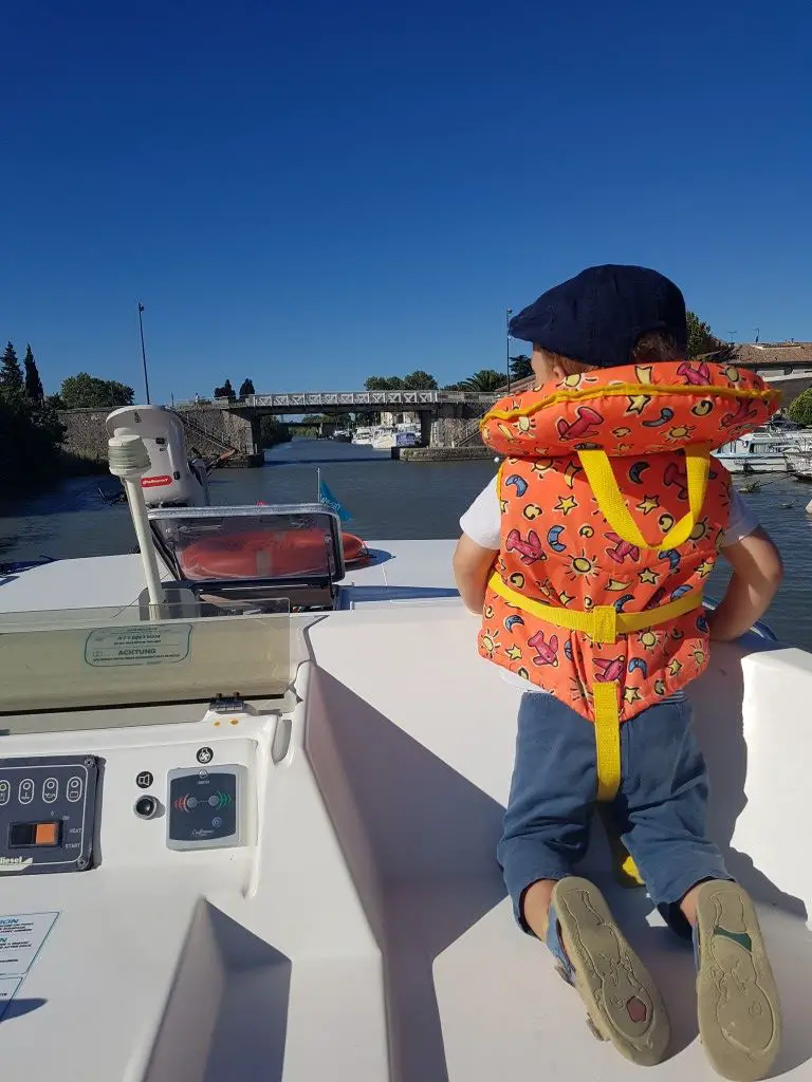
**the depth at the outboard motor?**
3.63 m.

